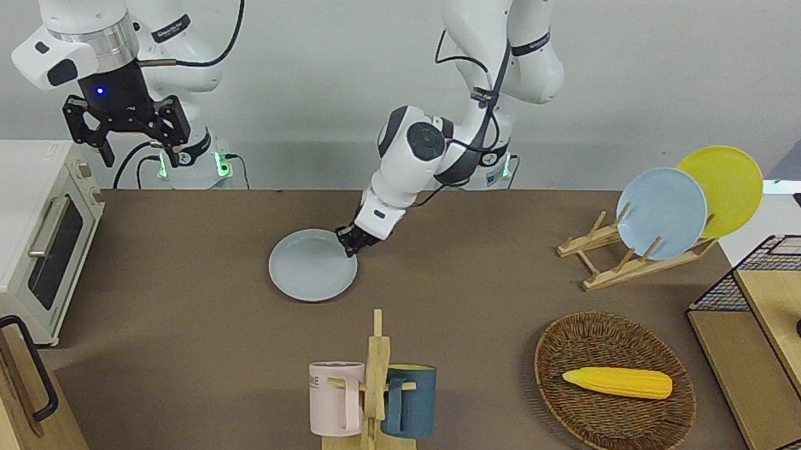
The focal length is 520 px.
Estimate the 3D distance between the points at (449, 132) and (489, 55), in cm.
13.6
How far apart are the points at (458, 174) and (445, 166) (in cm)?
2.8
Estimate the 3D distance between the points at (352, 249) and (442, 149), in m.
0.322
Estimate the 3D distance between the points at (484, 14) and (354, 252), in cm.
50.2
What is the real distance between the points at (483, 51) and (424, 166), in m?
0.222
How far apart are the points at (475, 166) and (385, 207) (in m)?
0.179
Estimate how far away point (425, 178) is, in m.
0.868
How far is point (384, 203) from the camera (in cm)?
92.6
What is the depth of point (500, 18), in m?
0.844
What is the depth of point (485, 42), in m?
0.858
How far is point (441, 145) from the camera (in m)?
0.848
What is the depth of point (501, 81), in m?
0.896
